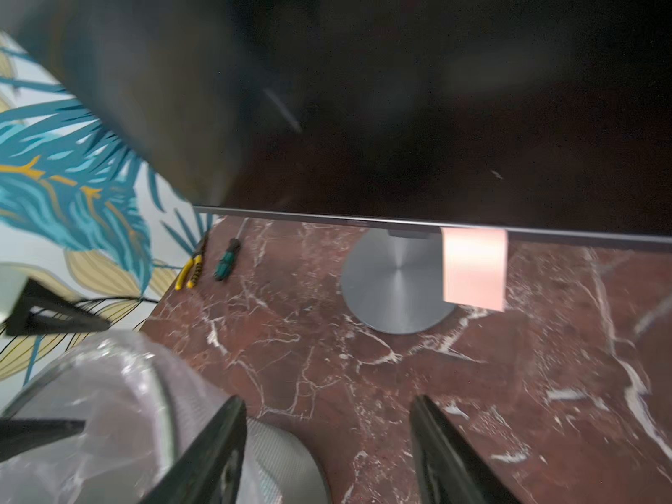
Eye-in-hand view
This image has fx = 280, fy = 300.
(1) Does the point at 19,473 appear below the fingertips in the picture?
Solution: Yep
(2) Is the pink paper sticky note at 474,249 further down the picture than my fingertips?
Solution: Nope
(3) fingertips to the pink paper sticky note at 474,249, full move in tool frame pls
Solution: 13.4 cm to the right, 2.9 cm down, 17.0 cm forward
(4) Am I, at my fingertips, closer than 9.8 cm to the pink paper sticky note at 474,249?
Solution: Nope
